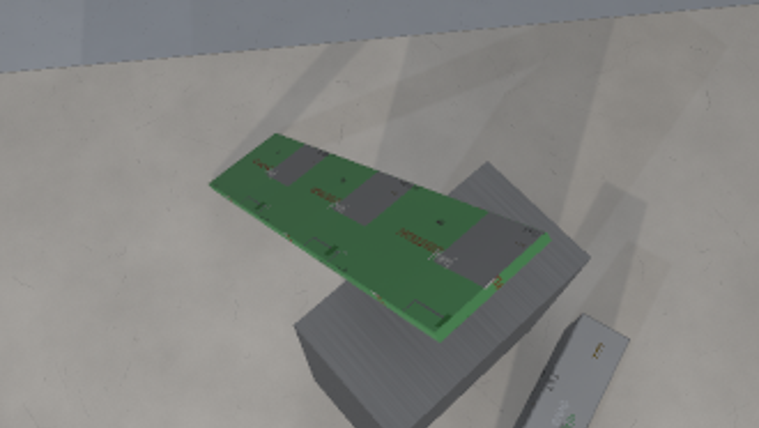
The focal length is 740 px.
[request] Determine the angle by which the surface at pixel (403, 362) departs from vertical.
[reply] 90 degrees
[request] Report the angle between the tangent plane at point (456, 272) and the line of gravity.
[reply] 46 degrees
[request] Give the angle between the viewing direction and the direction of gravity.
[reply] 23 degrees
